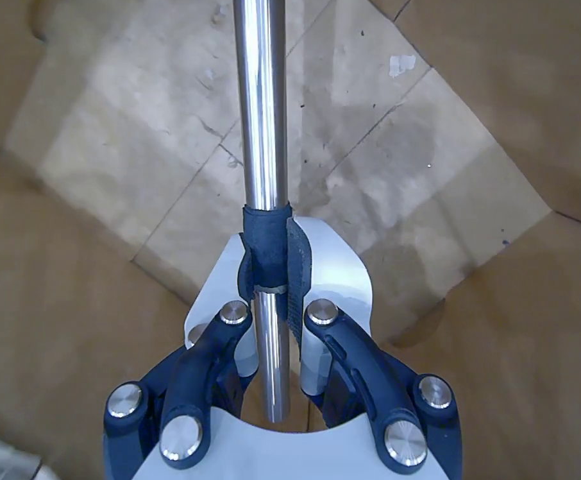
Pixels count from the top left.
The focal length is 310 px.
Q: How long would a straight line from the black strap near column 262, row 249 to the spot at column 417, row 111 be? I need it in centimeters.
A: ~12.2 centimeters
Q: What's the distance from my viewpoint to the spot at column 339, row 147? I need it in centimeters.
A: Around 17.8 centimeters.
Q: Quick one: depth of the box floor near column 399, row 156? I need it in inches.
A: 6.9 inches.
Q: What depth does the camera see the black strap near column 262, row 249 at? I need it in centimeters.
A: 11.4 centimeters or so.
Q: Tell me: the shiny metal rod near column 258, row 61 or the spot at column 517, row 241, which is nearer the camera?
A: The shiny metal rod near column 258, row 61 is in front.
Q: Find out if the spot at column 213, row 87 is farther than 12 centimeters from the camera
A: yes
